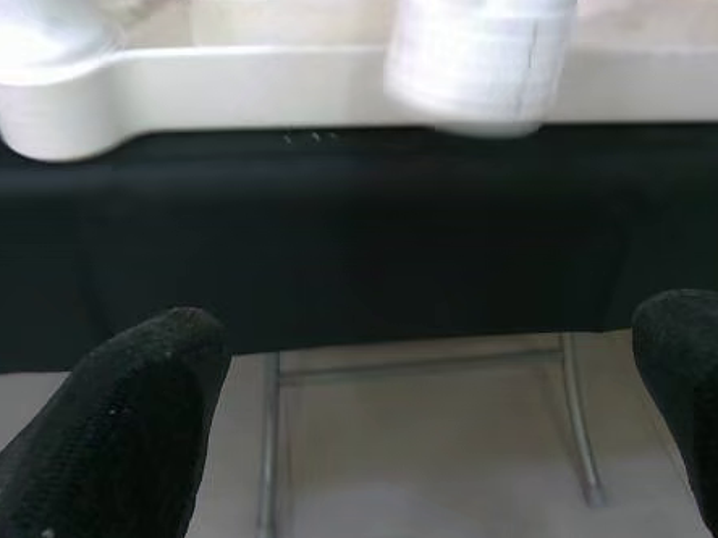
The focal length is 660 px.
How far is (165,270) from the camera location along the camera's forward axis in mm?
283

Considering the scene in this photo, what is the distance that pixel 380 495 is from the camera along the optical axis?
0.88 metres

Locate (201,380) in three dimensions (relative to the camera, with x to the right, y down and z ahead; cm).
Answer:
(-2.1, 1.5, 8.8)

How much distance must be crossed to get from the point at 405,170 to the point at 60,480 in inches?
8.27

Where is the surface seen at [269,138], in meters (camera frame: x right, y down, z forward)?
(-0.035, -0.052, 0.260)

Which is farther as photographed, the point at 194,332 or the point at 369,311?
the point at 369,311

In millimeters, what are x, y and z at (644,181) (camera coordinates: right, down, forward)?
(117, -36, 264)

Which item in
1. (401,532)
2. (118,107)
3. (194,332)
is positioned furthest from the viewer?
(401,532)

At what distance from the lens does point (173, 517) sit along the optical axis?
0.08m

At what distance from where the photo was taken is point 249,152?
0.26 m

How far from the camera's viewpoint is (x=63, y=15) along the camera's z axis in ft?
0.72

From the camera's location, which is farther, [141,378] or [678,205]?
[678,205]

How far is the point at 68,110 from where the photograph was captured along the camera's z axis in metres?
0.23

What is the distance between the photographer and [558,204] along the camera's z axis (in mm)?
269

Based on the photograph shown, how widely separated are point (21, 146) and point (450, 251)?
0.556 ft

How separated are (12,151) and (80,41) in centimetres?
5.7

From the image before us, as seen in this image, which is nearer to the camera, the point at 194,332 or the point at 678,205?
the point at 194,332

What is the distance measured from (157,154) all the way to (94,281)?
0.07 m

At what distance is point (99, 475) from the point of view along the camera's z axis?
2.58 inches

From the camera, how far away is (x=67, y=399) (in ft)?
0.23

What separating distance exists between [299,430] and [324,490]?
3.38 inches

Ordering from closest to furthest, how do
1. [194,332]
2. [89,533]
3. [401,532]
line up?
[89,533] < [194,332] < [401,532]

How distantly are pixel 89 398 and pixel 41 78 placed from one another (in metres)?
0.19
